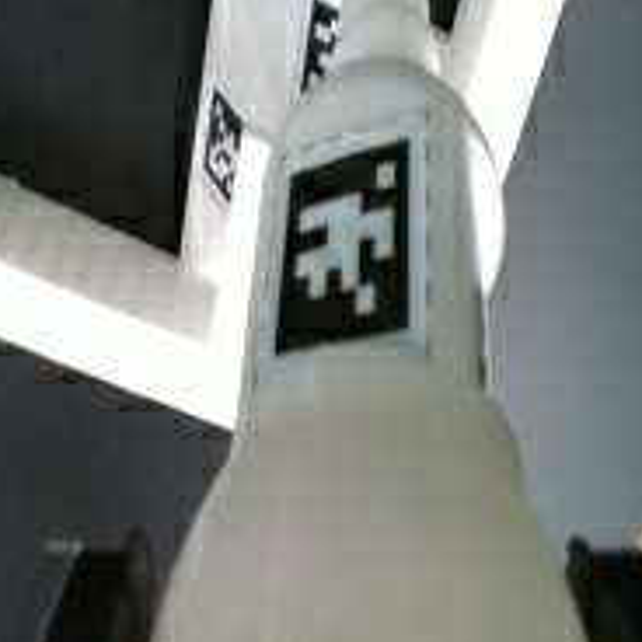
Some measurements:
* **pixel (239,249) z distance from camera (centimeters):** 16.8
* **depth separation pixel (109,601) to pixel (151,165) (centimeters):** 14.4
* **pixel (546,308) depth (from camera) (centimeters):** 25.0
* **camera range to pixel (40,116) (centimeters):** 21.2
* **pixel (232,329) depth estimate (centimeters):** 18.2
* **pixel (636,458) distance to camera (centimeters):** 28.2
